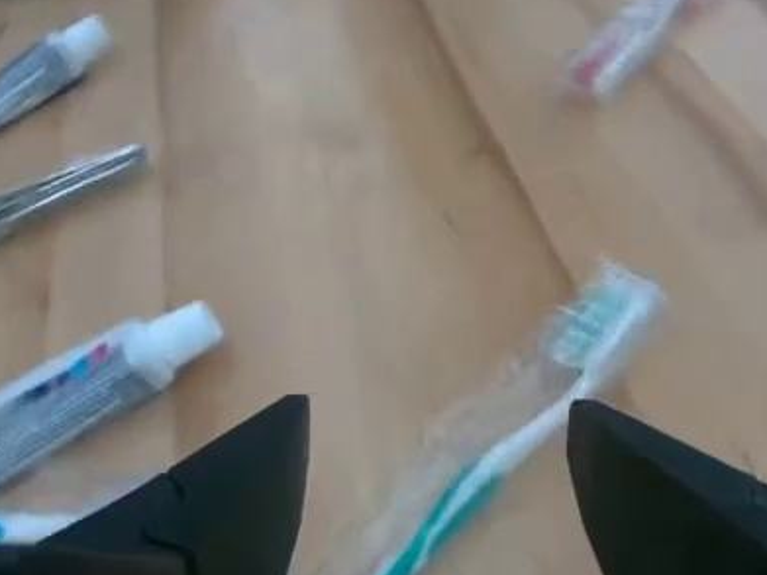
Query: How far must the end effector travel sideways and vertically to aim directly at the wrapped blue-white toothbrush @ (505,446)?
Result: right by 2.2 cm and down by 4.4 cm
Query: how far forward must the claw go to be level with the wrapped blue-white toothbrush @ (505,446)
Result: about 6.2 cm
